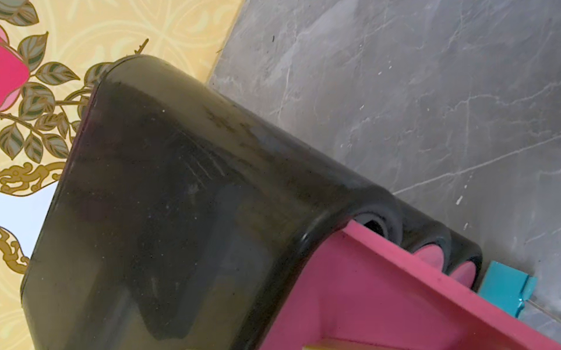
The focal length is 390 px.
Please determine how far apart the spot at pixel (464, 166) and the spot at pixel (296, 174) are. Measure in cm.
around 18cm

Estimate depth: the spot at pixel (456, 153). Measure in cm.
around 29cm

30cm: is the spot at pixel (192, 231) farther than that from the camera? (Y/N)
N

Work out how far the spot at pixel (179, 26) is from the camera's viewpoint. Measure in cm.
around 50cm

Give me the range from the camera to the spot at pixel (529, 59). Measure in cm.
around 28cm

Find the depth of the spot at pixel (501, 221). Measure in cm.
around 26cm

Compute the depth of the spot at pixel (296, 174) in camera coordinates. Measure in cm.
around 14cm

